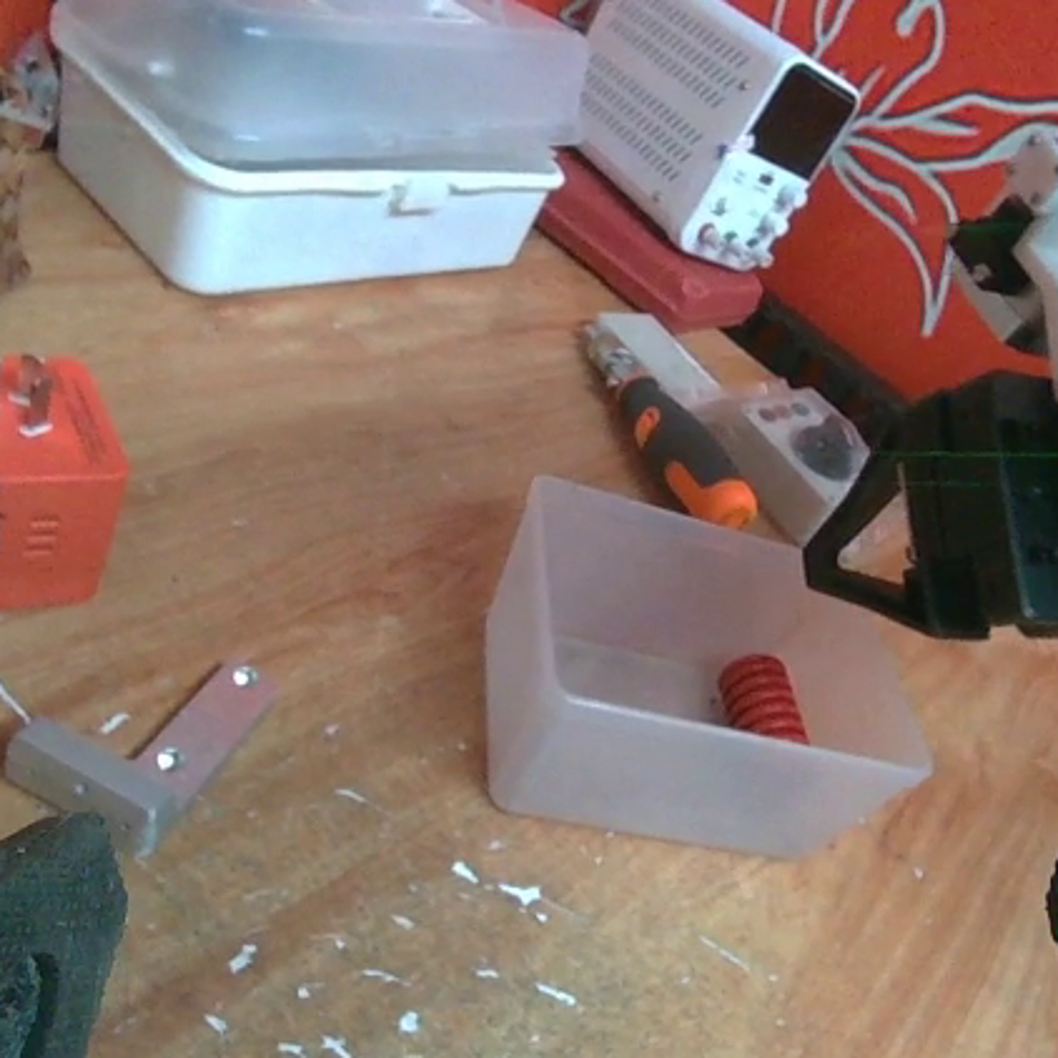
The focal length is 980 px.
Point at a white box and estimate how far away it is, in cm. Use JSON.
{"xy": [221, 229], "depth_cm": 46.1}
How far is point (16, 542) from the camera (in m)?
0.295
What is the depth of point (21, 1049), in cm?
8.2
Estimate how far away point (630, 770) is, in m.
0.316
